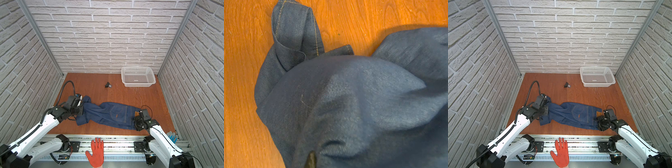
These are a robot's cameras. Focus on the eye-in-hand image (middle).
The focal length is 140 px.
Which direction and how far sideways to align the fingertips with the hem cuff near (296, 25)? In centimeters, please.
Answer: left: 4.1 centimeters
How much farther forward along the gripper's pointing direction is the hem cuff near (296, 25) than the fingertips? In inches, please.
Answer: 7.9 inches
